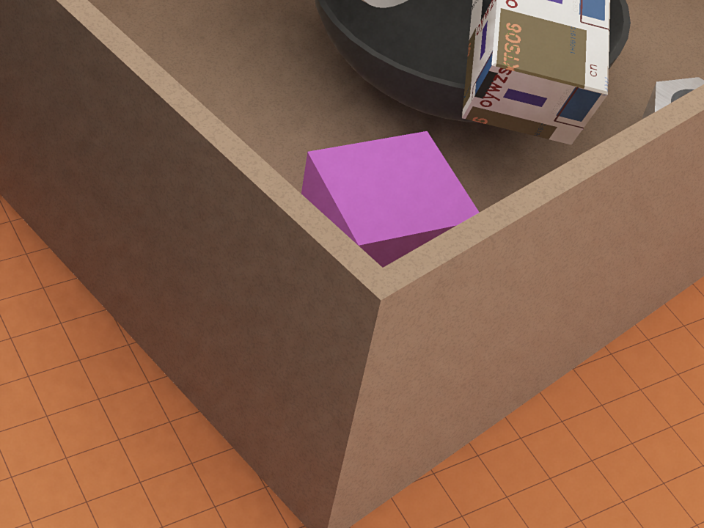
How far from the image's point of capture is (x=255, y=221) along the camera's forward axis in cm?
34.9

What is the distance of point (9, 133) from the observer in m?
0.457

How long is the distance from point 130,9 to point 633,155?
11.35 inches

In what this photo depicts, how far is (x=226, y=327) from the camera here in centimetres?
39.0

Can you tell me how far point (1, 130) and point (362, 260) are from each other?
19.5 cm

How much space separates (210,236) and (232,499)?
9.4cm

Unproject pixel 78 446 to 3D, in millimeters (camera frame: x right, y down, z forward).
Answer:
(-91, 61, 418)

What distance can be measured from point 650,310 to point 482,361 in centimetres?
12.3

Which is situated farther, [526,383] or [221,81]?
[221,81]

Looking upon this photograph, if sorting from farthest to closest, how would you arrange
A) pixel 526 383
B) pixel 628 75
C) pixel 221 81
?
1. pixel 628 75
2. pixel 221 81
3. pixel 526 383

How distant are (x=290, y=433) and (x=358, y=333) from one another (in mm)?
68

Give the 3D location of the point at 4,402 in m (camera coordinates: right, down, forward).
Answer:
(-0.118, 0.047, 0.426)

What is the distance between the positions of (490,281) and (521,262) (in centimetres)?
1.3

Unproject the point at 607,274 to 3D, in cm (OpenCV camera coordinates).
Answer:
(8.7, 0.4, 42.8)

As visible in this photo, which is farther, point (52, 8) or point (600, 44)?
point (600, 44)

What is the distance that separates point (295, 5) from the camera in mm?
598

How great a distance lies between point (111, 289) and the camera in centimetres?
44.7

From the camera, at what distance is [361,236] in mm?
429

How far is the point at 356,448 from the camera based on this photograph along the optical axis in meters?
0.370

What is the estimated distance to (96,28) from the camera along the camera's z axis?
1.237 ft

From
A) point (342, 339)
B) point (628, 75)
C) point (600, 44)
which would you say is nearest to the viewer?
point (342, 339)

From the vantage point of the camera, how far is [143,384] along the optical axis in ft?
1.440

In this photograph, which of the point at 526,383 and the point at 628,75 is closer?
the point at 526,383
